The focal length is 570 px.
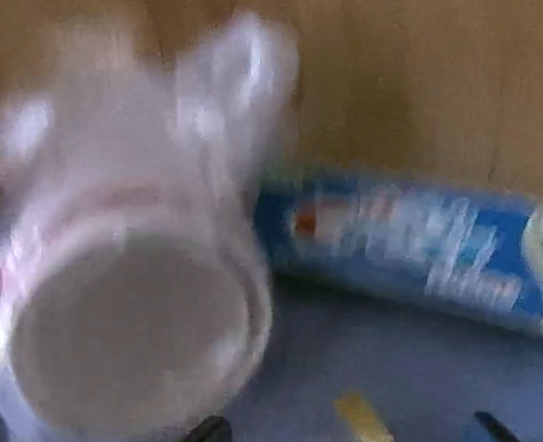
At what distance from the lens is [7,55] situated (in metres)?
0.38

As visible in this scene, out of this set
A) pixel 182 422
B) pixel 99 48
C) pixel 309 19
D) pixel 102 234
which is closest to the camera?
pixel 102 234

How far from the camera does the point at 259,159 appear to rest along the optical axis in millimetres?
178

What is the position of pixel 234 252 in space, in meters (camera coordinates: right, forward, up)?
(-0.010, 0.158, -0.009)

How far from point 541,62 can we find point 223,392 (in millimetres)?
153

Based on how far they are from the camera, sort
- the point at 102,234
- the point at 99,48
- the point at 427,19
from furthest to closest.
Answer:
the point at 99,48, the point at 427,19, the point at 102,234

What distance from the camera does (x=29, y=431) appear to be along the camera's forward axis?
0.16 m

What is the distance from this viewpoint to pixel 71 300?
5.80 inches

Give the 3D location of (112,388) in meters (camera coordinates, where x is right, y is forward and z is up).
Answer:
(-0.048, 0.162, -0.048)

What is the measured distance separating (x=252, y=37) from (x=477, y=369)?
0.439 ft

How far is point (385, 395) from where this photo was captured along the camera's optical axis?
17.9cm

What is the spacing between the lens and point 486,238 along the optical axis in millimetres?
178

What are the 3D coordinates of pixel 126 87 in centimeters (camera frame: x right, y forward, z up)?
(-6.0, 23.1, 5.5)

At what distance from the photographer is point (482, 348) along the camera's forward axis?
0.597 feet

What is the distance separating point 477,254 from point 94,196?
0.12 m

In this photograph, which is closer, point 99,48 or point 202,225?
point 202,225

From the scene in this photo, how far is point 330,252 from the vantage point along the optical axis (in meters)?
0.20

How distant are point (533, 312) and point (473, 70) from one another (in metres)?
0.09

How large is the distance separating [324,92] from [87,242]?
0.14m

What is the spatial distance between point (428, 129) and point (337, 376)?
0.10 meters

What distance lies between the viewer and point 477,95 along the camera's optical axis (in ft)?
0.67

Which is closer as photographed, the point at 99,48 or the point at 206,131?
the point at 206,131

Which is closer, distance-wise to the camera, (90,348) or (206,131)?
(90,348)
